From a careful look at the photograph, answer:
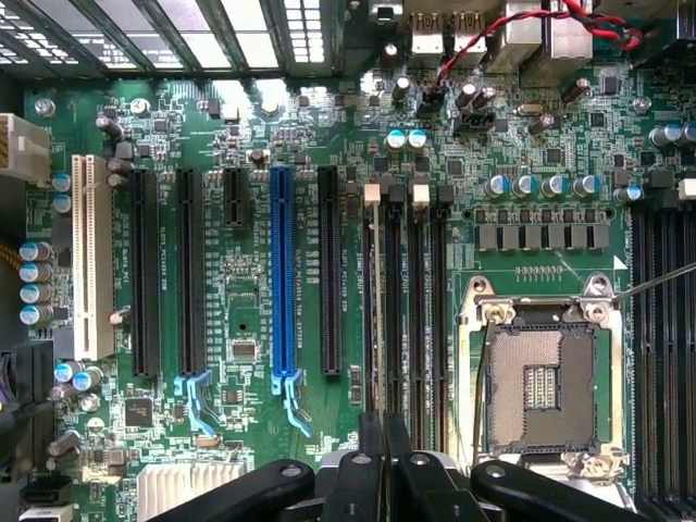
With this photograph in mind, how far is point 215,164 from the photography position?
0.631 ft

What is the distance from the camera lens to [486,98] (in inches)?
7.29

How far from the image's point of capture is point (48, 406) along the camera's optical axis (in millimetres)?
183

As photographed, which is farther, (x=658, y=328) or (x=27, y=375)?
(x=658, y=328)

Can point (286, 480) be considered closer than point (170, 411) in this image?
Yes

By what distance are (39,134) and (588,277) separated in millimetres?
252

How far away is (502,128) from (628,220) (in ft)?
0.236

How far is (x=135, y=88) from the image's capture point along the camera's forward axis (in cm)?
19.1

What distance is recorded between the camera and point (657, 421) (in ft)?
0.644

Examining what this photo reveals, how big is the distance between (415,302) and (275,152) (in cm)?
9.3

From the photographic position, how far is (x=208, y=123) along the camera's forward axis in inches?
7.58

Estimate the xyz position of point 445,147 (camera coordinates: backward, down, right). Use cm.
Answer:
(-19.5, -5.4, 4.5)

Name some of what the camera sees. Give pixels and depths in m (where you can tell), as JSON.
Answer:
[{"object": "ram", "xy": [380, 315]}, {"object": "bare CPU socket", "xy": [541, 375], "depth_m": 0.194}]

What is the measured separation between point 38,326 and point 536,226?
22.7 cm

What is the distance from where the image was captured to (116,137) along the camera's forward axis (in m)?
0.190

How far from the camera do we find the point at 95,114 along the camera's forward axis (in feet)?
0.625

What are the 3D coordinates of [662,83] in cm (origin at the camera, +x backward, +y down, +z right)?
(-19.7, -8.5, 14.7)
